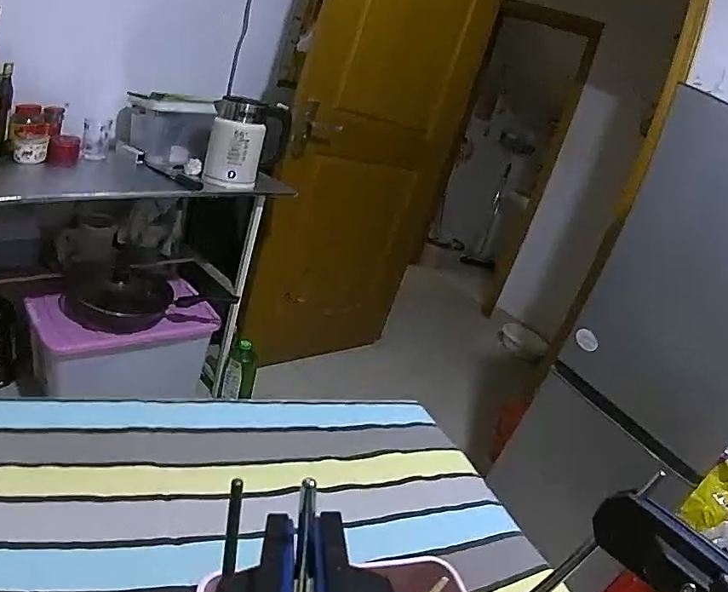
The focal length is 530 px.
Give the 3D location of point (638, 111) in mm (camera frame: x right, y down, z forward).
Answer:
(1503, -1064, 2473)

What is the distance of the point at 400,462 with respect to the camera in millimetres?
569

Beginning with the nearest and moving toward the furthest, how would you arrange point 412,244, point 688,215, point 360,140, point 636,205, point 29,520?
point 29,520, point 688,215, point 636,205, point 360,140, point 412,244

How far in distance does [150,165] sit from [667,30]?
2.687m

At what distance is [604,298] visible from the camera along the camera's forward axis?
1.145 meters

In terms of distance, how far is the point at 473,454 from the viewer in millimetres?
1875

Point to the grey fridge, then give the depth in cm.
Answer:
[690,318], 100.1 cm

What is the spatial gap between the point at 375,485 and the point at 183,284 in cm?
122.9

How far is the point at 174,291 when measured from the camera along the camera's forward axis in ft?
4.960

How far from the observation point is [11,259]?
1.226 metres

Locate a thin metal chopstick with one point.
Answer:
[308, 502]

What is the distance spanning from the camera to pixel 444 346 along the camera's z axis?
8.646ft

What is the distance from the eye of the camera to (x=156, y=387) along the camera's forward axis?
1.402 m

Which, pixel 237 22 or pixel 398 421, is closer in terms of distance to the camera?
pixel 398 421

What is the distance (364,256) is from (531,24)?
2245 millimetres

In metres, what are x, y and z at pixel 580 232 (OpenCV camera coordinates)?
(1.231, -0.395, 2.810)

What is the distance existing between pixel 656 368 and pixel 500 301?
2194 millimetres

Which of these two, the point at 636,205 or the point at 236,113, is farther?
the point at 236,113

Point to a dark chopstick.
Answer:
[232,526]

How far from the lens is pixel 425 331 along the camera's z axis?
2701mm
